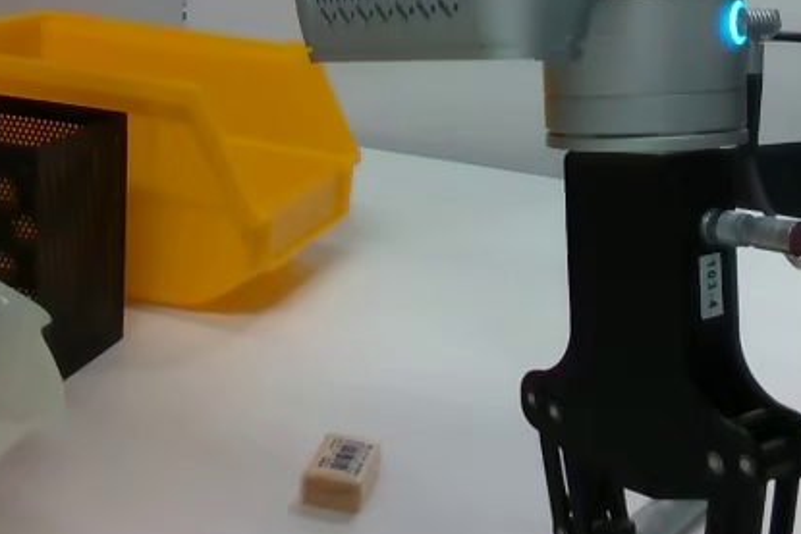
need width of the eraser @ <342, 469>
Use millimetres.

To grasp the eraser @ <342, 469>, the gripper must open about 24 millimetres.

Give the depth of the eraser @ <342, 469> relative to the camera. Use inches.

From the lens, the eraser @ <342, 469> is about 17 inches away.

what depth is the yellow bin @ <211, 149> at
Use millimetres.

The z-distance from the camera to the yellow bin @ <211, 149> is 550 millimetres.

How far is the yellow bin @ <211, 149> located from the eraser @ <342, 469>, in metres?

The actual distance between the yellow bin @ <211, 149> and the eraser @ <342, 469> is close to 0.18 metres.

